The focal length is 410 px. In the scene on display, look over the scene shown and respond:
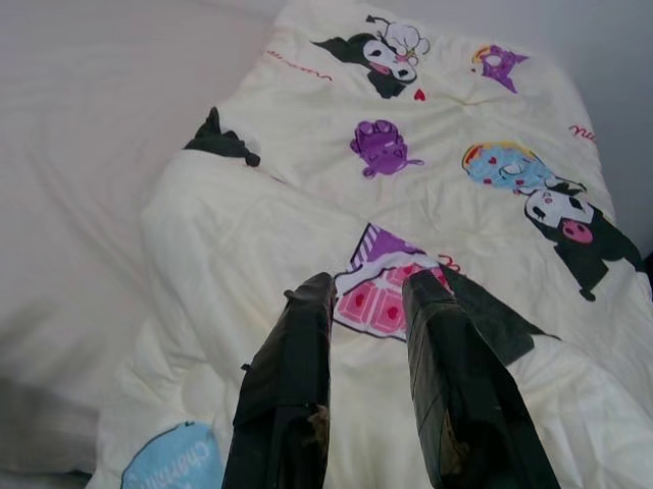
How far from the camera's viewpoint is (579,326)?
42.8 centimetres

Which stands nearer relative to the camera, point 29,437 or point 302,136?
point 29,437

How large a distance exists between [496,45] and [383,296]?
2.393 ft

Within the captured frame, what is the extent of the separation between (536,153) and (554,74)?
0.856 ft

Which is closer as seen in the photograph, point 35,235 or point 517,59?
point 35,235

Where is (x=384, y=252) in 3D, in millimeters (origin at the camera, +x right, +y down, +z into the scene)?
(48, 11, 340)

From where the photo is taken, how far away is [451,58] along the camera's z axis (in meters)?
0.800

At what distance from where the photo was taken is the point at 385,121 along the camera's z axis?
24.16 inches

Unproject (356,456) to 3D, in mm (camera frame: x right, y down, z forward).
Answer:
(21, 145, 276)

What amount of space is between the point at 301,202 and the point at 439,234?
0.671 feet

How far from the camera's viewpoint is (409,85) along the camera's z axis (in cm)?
72.7

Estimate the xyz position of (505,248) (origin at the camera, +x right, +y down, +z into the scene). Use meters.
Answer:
(0.216, 0.011, 0.496)

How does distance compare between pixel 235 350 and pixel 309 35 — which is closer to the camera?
pixel 235 350

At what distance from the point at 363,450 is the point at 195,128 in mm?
508

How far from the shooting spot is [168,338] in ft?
1.063

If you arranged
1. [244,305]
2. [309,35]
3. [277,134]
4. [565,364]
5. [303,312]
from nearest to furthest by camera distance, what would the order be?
[303,312]
[565,364]
[244,305]
[277,134]
[309,35]

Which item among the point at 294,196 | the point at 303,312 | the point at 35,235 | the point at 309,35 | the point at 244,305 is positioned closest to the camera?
the point at 303,312

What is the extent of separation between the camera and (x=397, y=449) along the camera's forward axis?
0.276 metres

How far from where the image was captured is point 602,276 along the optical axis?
487 millimetres

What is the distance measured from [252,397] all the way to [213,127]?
1.706 ft

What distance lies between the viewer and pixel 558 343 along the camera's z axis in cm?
26.8

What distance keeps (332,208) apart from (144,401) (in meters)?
0.215

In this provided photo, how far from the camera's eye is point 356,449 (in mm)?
278
